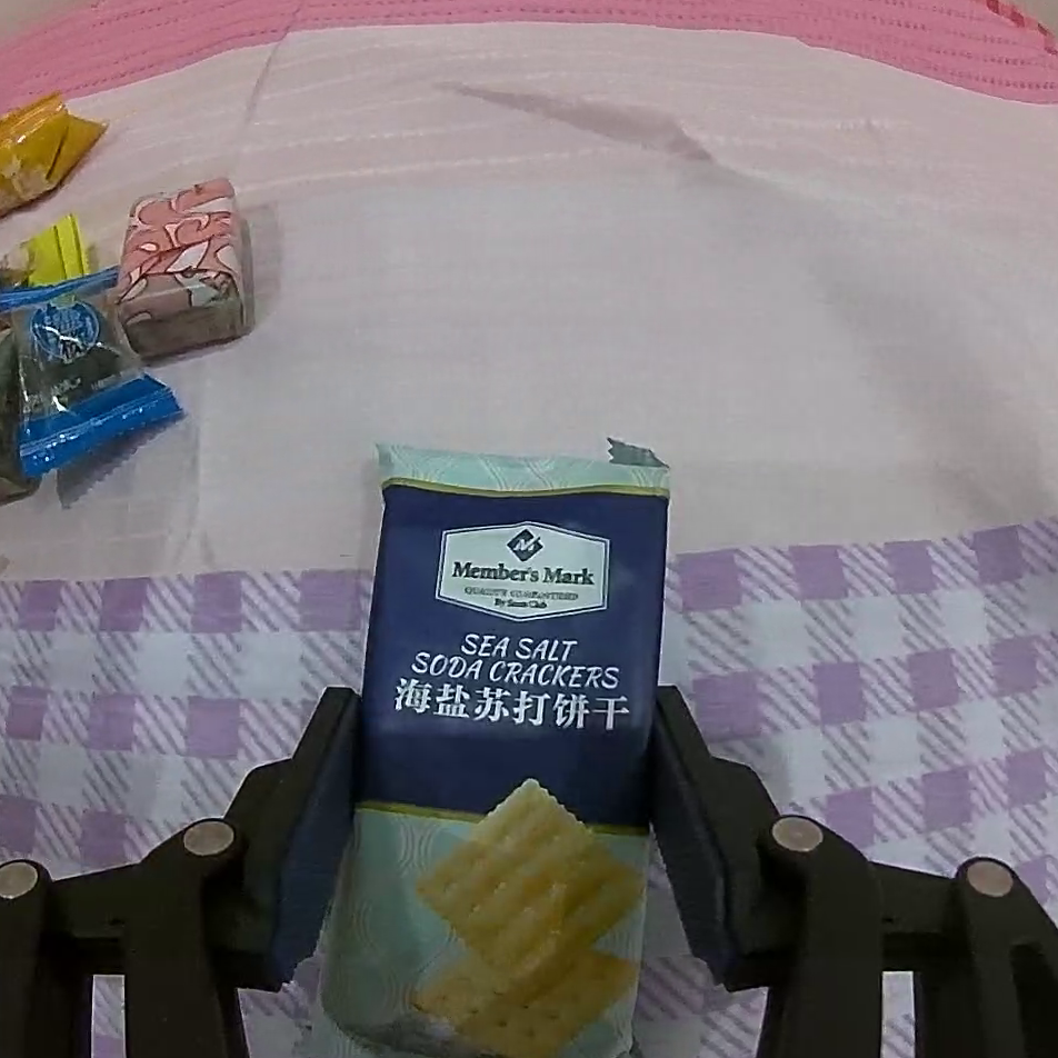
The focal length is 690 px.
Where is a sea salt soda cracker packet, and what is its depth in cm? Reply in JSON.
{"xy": [482, 931], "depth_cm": 9.1}
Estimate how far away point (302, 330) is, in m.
0.16
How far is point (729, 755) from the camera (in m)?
0.12
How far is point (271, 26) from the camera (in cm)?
23.5
